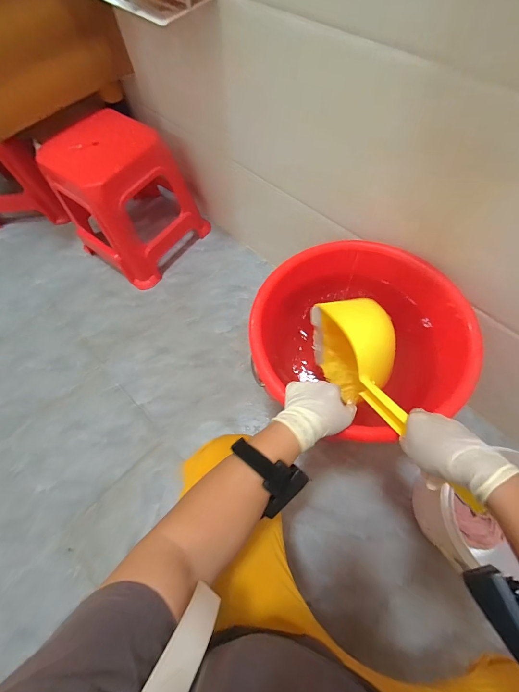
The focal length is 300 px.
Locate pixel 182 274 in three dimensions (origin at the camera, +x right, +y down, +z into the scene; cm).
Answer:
(-26.2, -24.4, 101.5)

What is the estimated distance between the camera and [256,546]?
40.4 centimetres

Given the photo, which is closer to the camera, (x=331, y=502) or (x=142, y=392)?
(x=331, y=502)

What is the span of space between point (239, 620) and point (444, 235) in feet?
2.75

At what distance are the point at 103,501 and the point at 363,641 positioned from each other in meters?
0.64

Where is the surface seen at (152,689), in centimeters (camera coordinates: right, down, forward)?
(-6.4, 20.4, 17.7)

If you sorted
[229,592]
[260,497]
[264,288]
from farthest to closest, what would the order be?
[264,288] > [229,592] > [260,497]

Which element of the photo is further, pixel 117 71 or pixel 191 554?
pixel 117 71

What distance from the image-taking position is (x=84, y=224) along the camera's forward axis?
100.6 cm

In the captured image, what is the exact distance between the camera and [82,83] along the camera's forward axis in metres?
0.82

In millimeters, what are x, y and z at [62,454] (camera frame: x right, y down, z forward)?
(-513, 282, 774)

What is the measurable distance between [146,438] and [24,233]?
3.181ft

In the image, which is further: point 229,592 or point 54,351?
point 54,351

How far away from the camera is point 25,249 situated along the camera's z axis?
109.7cm

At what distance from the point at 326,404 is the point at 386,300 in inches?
11.52

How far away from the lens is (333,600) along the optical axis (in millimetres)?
617

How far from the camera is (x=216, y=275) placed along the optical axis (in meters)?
1.01

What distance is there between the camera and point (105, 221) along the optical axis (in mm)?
775

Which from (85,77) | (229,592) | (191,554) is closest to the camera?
(191,554)

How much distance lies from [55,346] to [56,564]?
574mm

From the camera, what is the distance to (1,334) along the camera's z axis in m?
0.94

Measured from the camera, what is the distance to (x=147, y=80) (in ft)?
2.70

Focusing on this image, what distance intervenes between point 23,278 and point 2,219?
33.0 cm
